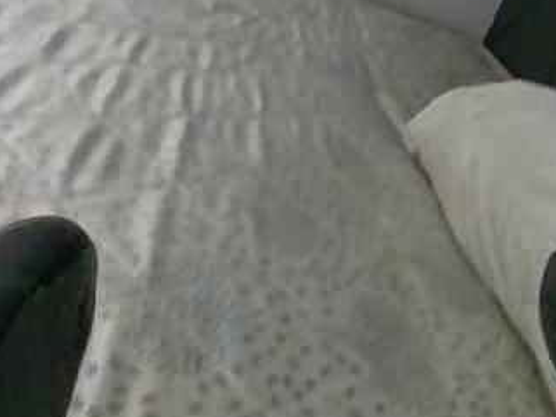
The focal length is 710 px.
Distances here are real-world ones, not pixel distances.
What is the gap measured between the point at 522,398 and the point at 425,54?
82.0cm

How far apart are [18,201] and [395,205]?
0.347 metres

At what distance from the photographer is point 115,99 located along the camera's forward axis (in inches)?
23.67

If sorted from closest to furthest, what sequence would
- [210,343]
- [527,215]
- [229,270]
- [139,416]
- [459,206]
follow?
[139,416] < [210,343] < [229,270] < [527,215] < [459,206]

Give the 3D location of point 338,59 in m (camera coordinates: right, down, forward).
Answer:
(0.084, -0.205, 0.974)

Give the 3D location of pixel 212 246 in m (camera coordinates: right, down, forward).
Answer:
(-0.043, 0.026, 0.469)

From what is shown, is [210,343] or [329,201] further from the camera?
[329,201]

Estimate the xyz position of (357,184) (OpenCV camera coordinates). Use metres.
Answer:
(0.075, -0.022, 0.656)

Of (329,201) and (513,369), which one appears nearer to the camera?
(513,369)

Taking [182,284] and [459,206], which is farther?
[459,206]

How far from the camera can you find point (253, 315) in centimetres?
42.3

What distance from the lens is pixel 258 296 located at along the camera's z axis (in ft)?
1.449

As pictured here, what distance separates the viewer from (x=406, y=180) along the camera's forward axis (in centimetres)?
70.8

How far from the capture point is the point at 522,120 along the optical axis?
25.20 inches

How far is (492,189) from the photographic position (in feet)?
1.904

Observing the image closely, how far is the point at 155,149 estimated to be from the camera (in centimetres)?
55.4

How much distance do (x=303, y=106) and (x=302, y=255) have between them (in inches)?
11.85

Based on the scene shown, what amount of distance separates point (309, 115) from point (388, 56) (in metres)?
0.390

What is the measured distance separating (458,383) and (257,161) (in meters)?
0.257

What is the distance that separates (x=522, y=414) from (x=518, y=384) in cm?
3.1

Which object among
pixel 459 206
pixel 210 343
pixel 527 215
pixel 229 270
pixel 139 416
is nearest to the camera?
pixel 139 416

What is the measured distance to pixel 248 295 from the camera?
0.439 m

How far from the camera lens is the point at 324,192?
610 mm
